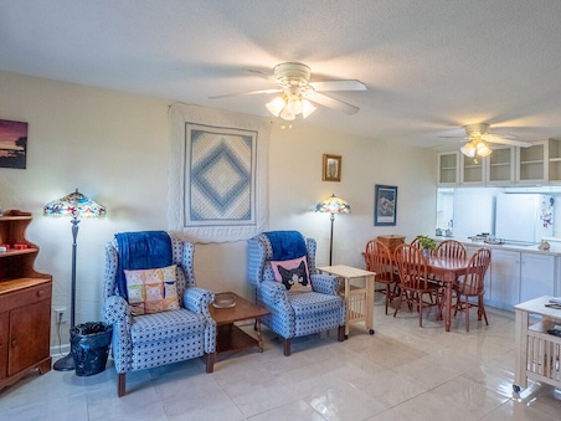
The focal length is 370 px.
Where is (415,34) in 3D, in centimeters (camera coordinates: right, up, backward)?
(78, 101, -202)

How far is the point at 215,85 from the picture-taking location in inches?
125

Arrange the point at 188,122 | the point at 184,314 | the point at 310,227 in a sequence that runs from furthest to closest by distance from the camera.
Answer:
the point at 310,227 > the point at 188,122 > the point at 184,314

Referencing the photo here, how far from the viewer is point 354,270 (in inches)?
162

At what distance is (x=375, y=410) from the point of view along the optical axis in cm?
245

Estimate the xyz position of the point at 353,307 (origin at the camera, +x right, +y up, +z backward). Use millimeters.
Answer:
(804, -1049, -3958)

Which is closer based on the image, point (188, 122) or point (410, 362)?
point (410, 362)

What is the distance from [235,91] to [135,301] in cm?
199

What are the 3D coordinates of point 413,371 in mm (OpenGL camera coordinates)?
(1120, -1341, -2994)

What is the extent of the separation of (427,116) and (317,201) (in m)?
1.70

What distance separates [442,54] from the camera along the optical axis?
7.41 feet

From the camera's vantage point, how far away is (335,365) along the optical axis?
316 centimetres

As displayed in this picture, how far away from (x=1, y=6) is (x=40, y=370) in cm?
255

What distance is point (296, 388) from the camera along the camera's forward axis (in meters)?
2.79

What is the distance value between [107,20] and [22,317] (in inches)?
86.1

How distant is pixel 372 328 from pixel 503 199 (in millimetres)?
3569

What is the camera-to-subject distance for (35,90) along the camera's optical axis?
128 inches

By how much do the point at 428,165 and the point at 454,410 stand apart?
4.35m

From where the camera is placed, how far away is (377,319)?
4382 mm

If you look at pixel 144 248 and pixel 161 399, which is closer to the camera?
pixel 161 399

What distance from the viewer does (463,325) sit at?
411cm

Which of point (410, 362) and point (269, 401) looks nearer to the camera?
point (269, 401)

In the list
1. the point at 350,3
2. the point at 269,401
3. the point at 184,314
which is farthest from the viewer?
the point at 184,314
